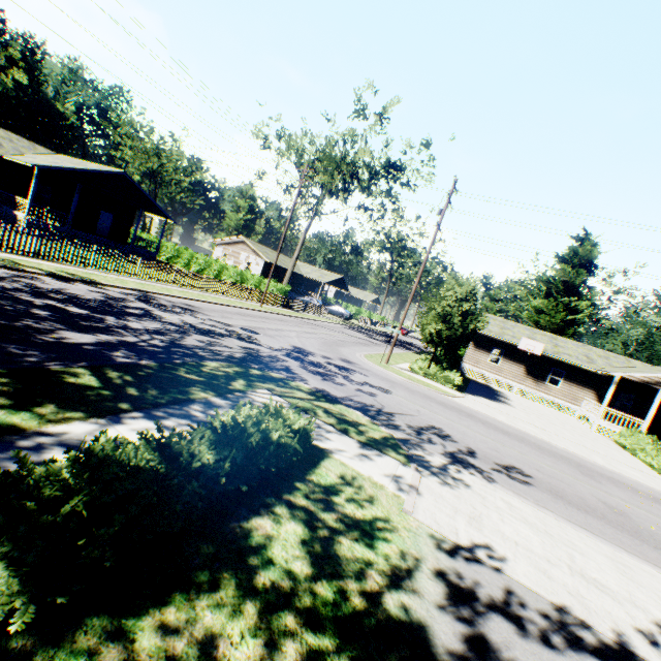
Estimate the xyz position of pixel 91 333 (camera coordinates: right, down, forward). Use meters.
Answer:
(-6.36, 0.07, 8.79)

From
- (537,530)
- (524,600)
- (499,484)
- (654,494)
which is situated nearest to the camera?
(524,600)

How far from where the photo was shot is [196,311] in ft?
54.6

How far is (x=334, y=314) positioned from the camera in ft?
167

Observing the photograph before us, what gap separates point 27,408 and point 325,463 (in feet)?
15.6

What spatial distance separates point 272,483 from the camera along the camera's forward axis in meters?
5.02

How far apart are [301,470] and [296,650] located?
2917 millimetres

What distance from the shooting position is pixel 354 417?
9180mm

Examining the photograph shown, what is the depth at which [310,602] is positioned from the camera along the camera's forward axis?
3.48 m

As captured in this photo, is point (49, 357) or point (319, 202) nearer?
point (49, 357)

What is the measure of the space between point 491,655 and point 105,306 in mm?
13448

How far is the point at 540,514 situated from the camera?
7426 mm

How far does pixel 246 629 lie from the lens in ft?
9.86

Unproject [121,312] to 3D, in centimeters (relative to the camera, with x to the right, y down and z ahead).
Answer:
(-738, -64, 1166)

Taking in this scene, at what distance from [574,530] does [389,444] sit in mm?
4308

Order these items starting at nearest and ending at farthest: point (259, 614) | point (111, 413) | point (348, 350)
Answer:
1. point (259, 614)
2. point (111, 413)
3. point (348, 350)

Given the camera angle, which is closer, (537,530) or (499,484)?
(537,530)

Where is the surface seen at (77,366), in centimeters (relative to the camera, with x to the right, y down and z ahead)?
(-498, 70, 652)

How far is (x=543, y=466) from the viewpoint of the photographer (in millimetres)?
11328

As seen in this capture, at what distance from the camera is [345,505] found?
5316mm

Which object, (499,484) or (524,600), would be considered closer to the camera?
(524,600)

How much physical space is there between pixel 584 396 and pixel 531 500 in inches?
1035

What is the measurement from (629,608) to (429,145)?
3406 centimetres
